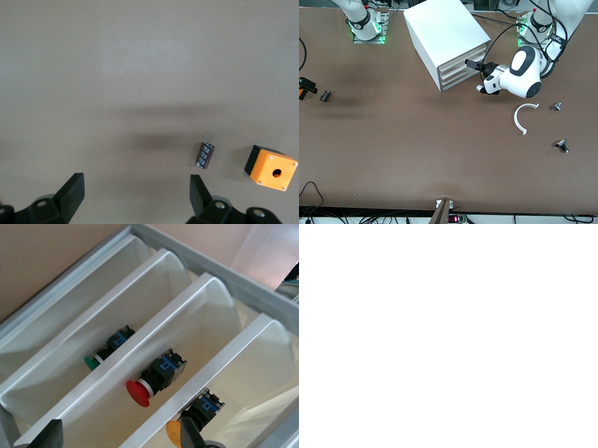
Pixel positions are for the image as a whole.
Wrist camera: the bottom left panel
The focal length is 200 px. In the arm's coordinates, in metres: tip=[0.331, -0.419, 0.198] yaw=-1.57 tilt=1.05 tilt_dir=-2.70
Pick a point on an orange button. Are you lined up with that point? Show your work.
Orange button: pixel (175, 433)
Going straight down, the gripper lands at: (30, 291)
Error right in the image ~ 0.046 m
Error up in the image ~ -0.076 m
Image right, in the arm's axes = (cos(yaw), sin(yaw)) = (cos(-1.57), sin(-1.57)) = (0.001, -1.000)
Image up, in the arm's axes = (-sin(yaw), cos(yaw)) = (1.000, 0.001)
Move = error right * image right + error up * image up = 0.046 * (0.001, -1.000) + (-0.076) * (1.000, 0.001) = (-0.076, -0.046) m
New position = tip + move = (0.331, -0.419) + (-0.076, -0.046) = (0.255, -0.465) m
Distance to move = sqrt((-0.076)**2 + (-0.046)**2) = 0.089 m
Lined up (within 0.02 m)? 0.089 >= 0.02, so no
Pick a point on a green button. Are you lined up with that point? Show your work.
Green button: pixel (92, 363)
Going straight down, the gripper lands at: (30, 291)
Error right in the image ~ 0.017 m
Error up in the image ~ -0.063 m
Image right, in the arm's axes = (cos(yaw), sin(yaw)) = (cos(-1.57), sin(-1.57)) = (0.001, -1.000)
Image up, in the arm's axes = (-sin(yaw), cos(yaw)) = (1.000, 0.001)
Move = error right * image right + error up * image up = 0.017 * (0.001, -1.000) + (-0.063) * (1.000, 0.001) = (-0.063, -0.017) m
New position = tip + move = (0.331, -0.419) + (-0.063, -0.017) = (0.268, -0.436) m
Distance to move = sqrt((-0.063)**2 + (-0.017)**2) = 0.065 m
Lined up (within 0.02 m)? 0.065 >= 0.02, so no
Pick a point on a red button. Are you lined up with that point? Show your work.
Red button: pixel (139, 393)
Going straight down, the gripper lands at: (30, 291)
Error right in the image ~ 0.039 m
Error up in the image ~ -0.058 m
Image right, in the arm's axes = (cos(yaw), sin(yaw)) = (cos(-1.57), sin(-1.57)) = (0.001, -1.000)
Image up, in the arm's axes = (-sin(yaw), cos(yaw)) = (1.000, 0.001)
Move = error right * image right + error up * image up = 0.039 * (0.001, -1.000) + (-0.058) * (1.000, 0.001) = (-0.058, -0.039) m
New position = tip + move = (0.331, -0.419) + (-0.058, -0.039) = (0.273, -0.458) m
Distance to move = sqrt((-0.058)**2 + (-0.039)**2) = 0.070 m
Lined up (within 0.02 m)? 0.070 >= 0.02, so no
